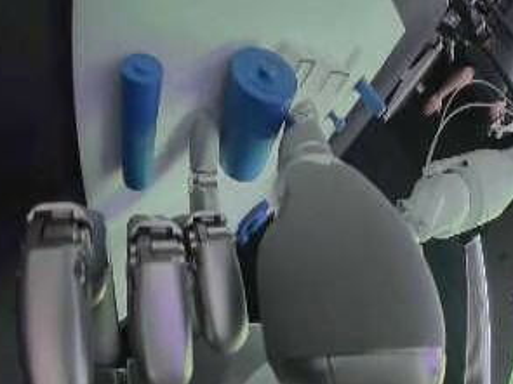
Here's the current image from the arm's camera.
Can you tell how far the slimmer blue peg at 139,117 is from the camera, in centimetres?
7.3

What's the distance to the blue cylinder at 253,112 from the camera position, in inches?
4.3

